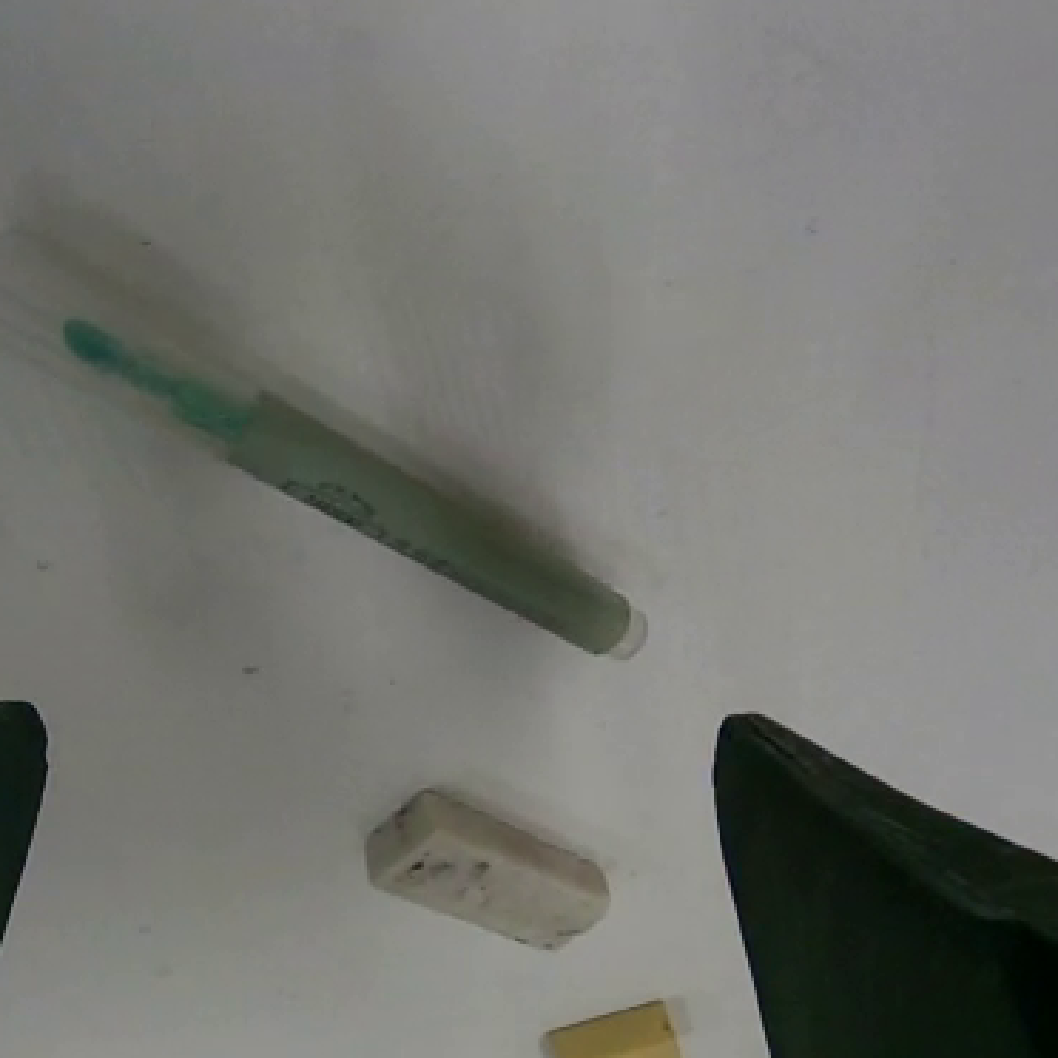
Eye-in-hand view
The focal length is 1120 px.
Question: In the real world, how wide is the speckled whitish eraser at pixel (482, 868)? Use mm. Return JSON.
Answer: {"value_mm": 24}

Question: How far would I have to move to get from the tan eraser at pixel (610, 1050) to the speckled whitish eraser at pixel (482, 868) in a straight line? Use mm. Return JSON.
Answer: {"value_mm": 99}

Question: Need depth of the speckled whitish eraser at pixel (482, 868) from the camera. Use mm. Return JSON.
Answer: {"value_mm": 222}

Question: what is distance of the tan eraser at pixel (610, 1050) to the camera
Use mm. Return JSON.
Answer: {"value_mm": 287}

